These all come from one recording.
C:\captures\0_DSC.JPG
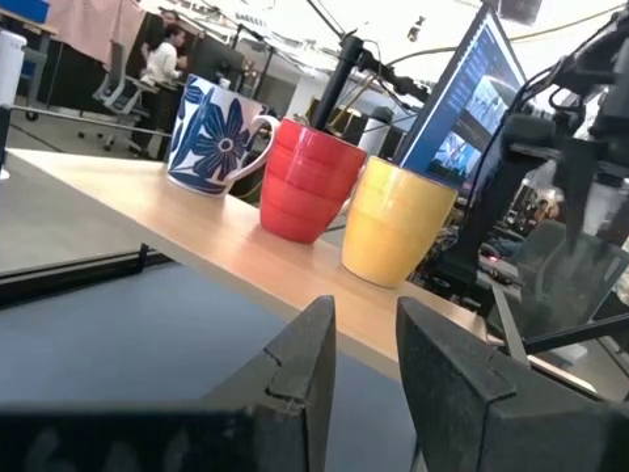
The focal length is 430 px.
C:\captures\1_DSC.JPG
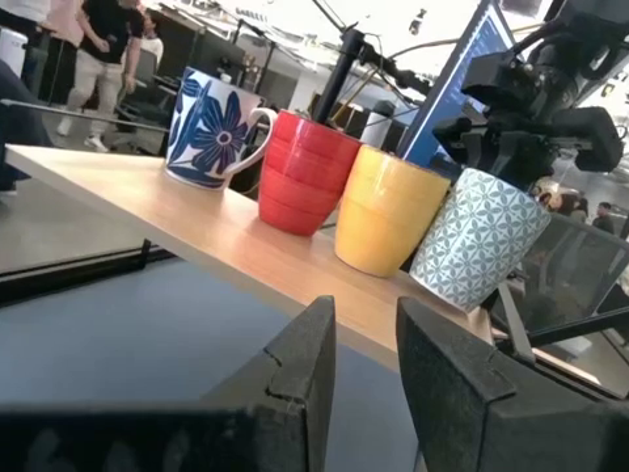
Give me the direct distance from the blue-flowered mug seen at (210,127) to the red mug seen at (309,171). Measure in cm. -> 11.7 centimeters
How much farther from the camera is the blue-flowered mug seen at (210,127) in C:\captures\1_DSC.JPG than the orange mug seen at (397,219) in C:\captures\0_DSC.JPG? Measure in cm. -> 6.1 centimeters
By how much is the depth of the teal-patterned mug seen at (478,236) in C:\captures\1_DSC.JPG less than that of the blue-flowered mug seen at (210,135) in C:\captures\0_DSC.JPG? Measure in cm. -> 8.9 centimeters
